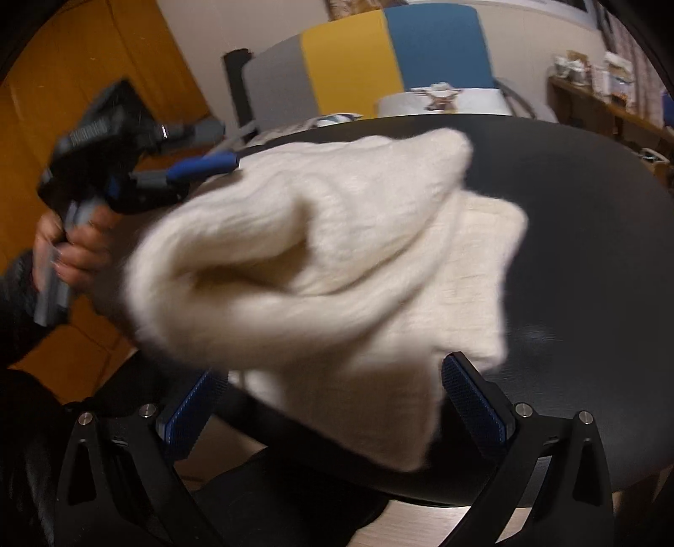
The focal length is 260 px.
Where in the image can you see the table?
(590, 252)

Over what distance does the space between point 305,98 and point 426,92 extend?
58.7 cm

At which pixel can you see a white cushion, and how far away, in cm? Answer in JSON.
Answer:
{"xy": [442, 98], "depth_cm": 65.5}

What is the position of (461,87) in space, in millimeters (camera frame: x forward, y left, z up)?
(723, -511, 771)

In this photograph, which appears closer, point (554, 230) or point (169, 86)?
point (554, 230)

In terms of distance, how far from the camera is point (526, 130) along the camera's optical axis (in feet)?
0.836

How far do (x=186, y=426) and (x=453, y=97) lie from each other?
0.992 meters

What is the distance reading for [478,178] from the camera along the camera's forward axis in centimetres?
20.8

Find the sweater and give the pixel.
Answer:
(303, 235)

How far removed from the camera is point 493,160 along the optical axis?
220mm

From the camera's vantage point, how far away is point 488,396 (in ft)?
0.228

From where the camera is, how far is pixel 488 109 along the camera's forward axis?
58.1cm

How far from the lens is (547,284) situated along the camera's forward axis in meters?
0.121

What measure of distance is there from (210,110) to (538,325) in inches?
77.14

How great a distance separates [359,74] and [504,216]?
41.99 inches

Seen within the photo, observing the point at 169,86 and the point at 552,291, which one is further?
the point at 169,86

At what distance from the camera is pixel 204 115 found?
51.93 inches

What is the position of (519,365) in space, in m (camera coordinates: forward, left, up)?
(0.103, -0.096, -0.043)

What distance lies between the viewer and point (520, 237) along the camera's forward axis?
0.149 meters

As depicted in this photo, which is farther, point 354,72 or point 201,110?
point 201,110
